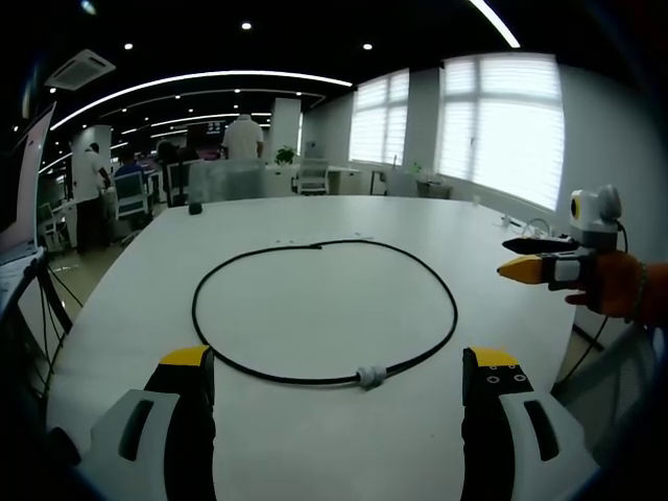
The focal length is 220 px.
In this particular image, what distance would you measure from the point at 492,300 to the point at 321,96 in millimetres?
6620

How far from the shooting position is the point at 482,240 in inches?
29.06

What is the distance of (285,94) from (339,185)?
3.876 m

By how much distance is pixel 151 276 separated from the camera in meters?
0.347

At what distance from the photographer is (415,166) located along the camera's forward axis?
312.9 cm

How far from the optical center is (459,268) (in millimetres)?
495

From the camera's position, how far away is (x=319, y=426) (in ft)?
0.536

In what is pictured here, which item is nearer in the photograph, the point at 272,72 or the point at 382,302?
the point at 382,302

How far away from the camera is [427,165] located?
9.815 ft

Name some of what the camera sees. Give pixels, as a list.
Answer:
- cable gland (367, 377)
- black cable (456, 311)

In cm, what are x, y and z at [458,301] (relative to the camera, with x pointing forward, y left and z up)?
(37.0, -23.4, -9.4)

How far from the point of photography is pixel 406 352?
260 mm

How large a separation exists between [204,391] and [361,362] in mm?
214

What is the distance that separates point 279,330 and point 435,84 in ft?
12.626

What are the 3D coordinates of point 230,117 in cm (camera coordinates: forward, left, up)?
(505.2, 311.1, 394.4)

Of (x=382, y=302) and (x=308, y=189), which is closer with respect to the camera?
(x=382, y=302)

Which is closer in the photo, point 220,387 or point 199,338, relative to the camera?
point 220,387

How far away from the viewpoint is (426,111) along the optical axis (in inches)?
109.65
